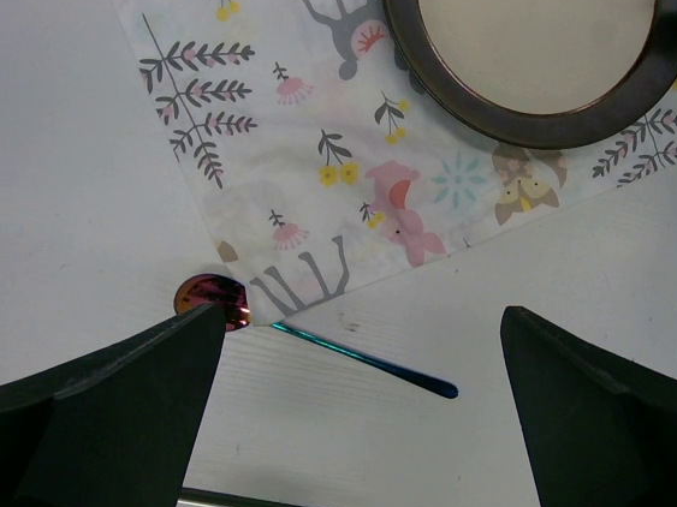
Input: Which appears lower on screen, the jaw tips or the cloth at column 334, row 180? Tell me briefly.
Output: The jaw tips are lower in the picture.
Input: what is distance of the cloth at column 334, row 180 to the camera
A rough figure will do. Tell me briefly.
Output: Roughly 0.32 metres.
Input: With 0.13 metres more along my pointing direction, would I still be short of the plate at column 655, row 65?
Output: Yes.
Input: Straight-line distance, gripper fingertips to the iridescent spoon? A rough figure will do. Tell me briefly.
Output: Approximately 0.19 metres.
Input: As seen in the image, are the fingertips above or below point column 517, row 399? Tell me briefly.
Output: In the image, the fingertips are above point column 517, row 399.
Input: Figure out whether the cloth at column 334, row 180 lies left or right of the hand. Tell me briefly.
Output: From what I can see, left.
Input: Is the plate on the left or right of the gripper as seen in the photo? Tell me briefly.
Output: Right, judging by the image.
